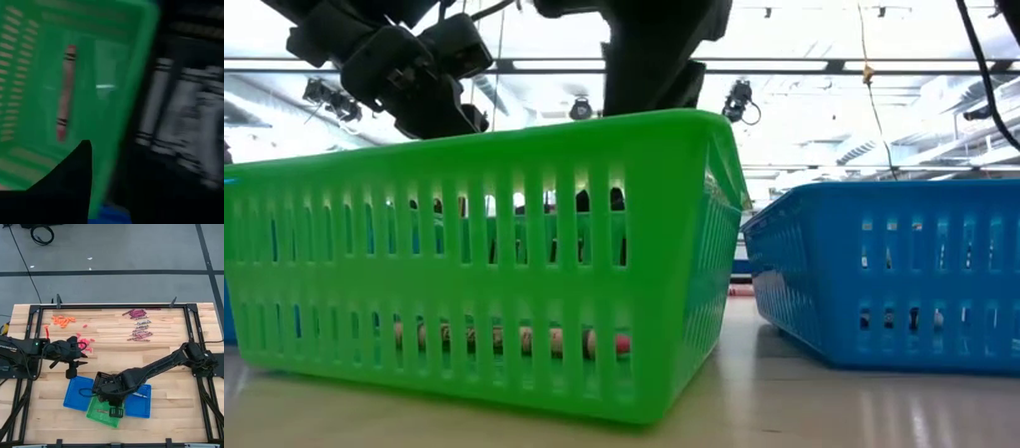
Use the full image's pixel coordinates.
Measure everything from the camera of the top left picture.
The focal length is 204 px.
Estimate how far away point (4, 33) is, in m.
0.156
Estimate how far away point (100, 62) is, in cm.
18.5
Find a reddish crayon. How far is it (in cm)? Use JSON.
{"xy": [66, 93], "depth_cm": 19.0}
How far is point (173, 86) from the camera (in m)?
0.172
